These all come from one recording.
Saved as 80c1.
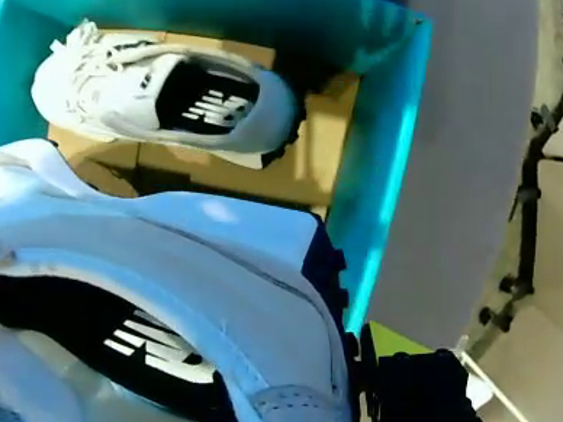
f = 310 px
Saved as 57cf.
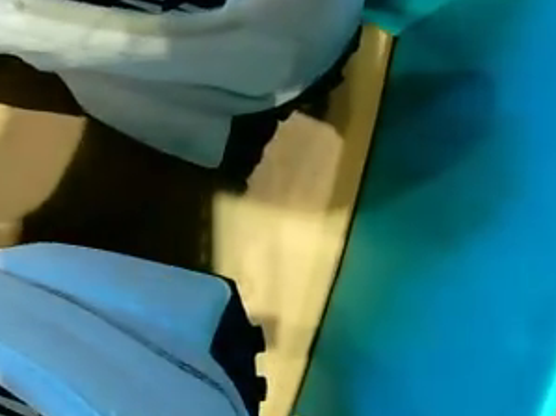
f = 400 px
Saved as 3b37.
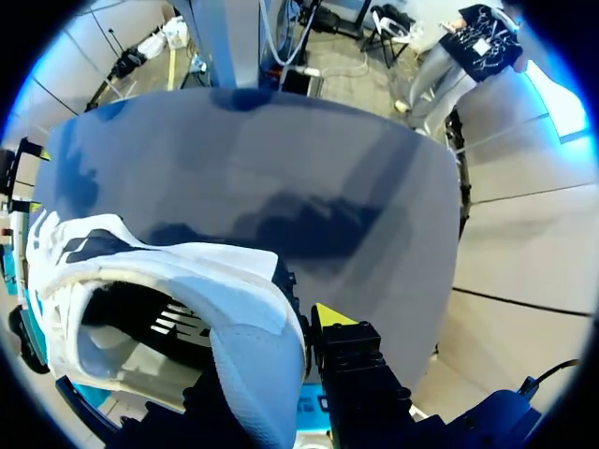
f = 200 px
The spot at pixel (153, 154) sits 32.1 cm from the camera.
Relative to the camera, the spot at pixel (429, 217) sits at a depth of 40.3 cm.
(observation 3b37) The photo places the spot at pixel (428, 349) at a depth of 39.4 cm.
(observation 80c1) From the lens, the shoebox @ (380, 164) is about 18.6 cm away.
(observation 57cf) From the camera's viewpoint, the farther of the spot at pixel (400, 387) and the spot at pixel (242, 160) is the spot at pixel (242, 160).
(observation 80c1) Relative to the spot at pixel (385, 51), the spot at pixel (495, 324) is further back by 97.2 cm.
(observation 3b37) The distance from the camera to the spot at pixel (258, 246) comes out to 34.4 cm.
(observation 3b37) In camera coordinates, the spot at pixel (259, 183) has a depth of 35.0 cm.
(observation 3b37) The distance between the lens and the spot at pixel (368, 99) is 126.3 cm.
